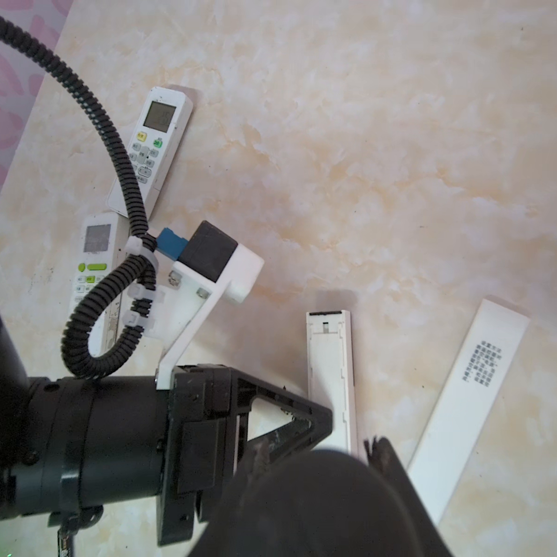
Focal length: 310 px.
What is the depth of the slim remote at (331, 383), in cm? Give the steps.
True span ≈ 3.2 cm
Edges: (308, 385), (353, 382)
Apparent span = √((353 - 308)² + (385 - 382)²) = 45 px
Distance from the camera = focal length × true span / apparent span = 310 × 3.2 / 45 = 22.0 cm
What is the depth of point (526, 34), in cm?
22.5
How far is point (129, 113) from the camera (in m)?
0.36
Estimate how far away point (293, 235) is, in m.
0.27
